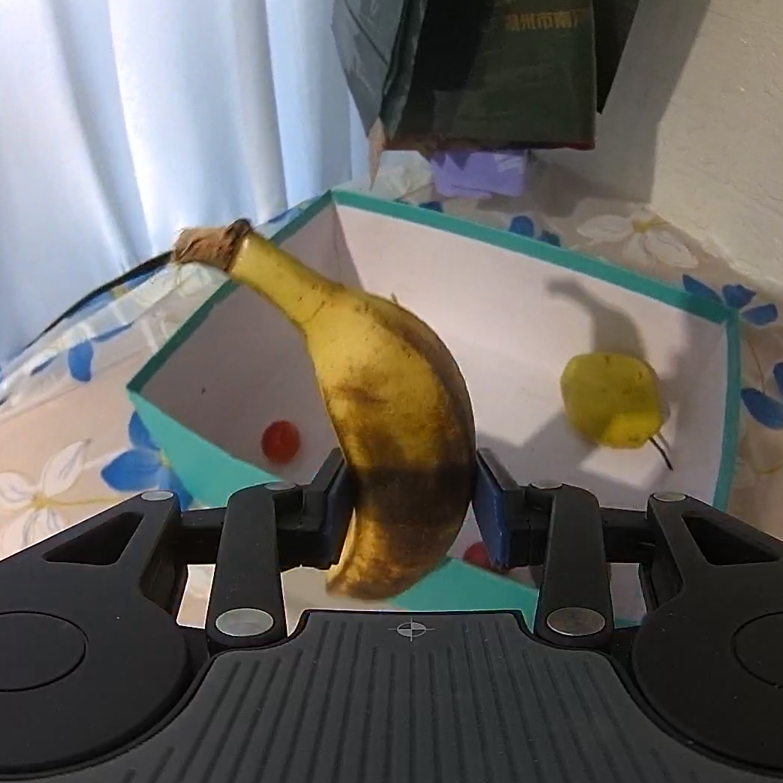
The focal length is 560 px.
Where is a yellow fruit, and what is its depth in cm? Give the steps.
Location: (609, 392)
Edge pixels: (611, 353), (611, 447)
Size in pixels = 447 - 353 = 94 px
Physical size ≈ 5.9 cm
Depth = focal length × physical size / size in pixels = 560 × 5.9 / 94 = 35.1 cm
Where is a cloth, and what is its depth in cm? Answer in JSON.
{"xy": [42, 439], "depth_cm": 35.8}
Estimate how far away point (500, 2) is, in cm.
29.7
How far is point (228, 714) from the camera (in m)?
0.045
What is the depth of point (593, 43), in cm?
29.1
